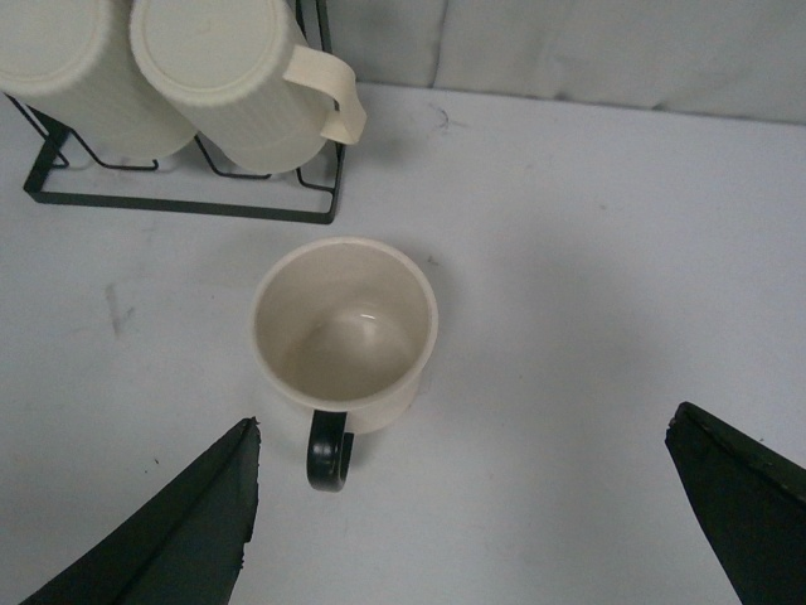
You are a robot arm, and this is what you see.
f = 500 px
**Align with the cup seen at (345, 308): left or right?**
left

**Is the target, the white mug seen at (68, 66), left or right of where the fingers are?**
left

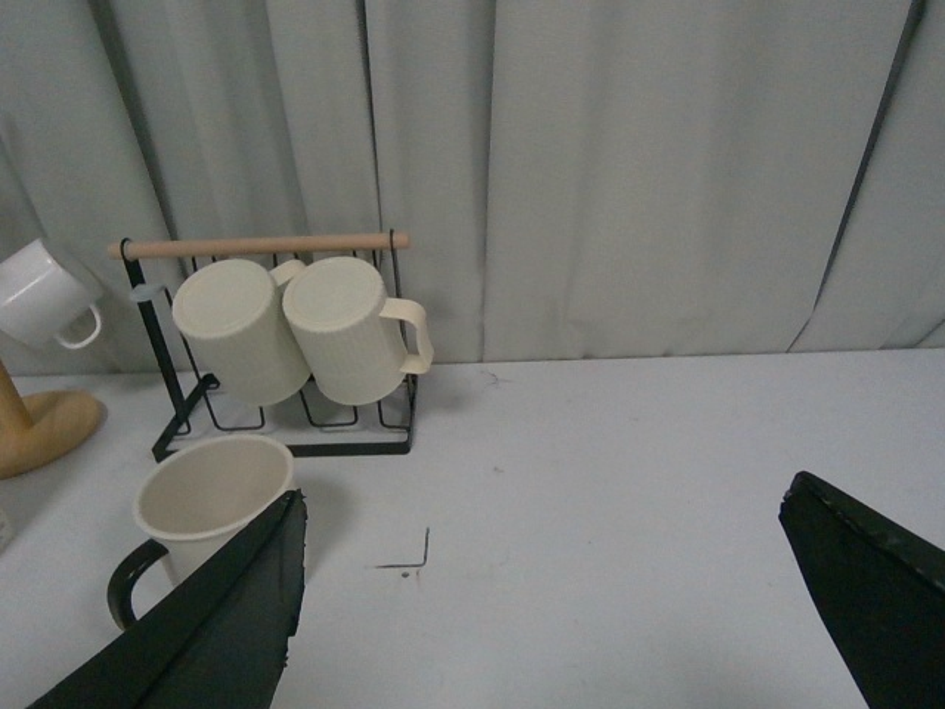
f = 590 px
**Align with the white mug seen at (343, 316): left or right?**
left

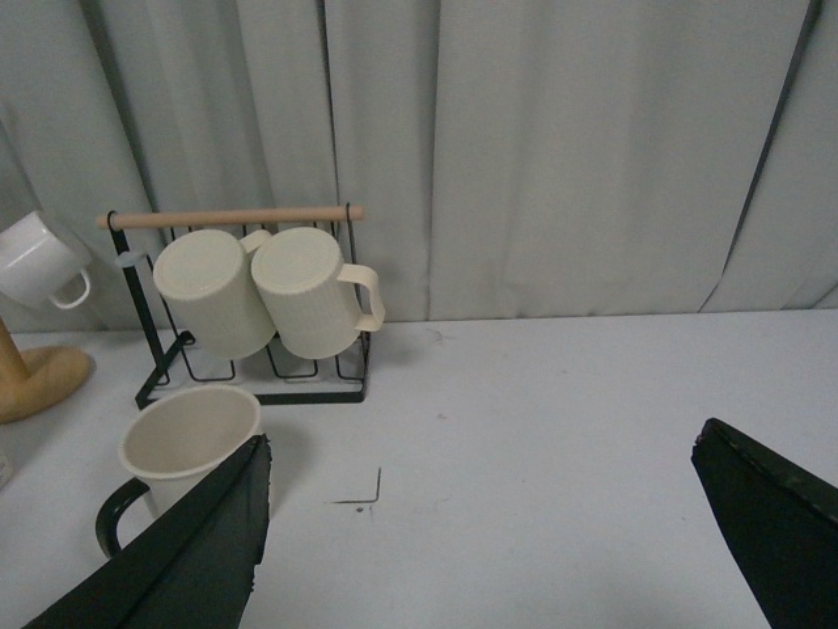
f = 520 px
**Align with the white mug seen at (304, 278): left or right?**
left

